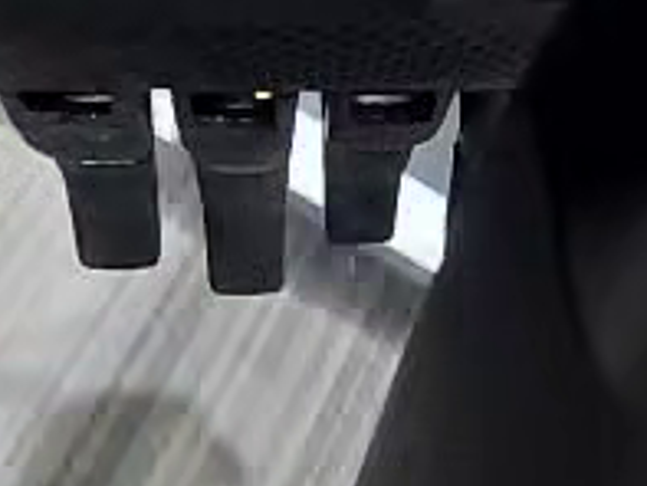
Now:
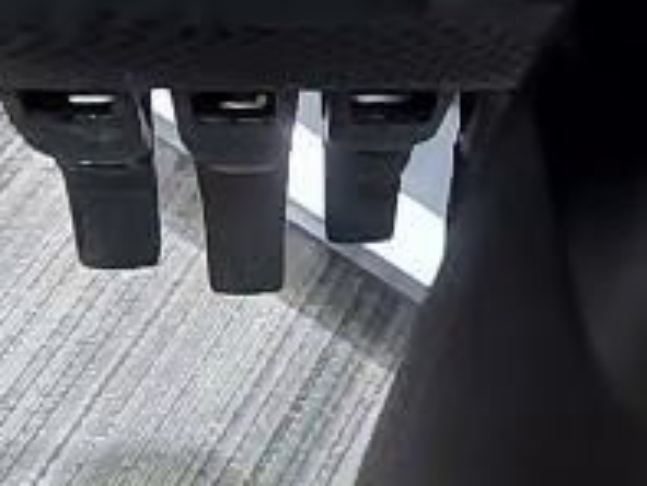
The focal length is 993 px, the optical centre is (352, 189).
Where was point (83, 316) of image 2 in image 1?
out of view
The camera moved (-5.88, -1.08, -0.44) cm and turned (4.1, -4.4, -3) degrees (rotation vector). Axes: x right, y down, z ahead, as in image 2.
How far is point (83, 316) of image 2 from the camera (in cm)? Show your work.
Same point in image 1: out of view, so can't triangulate
Depth ≈ 65.3 cm
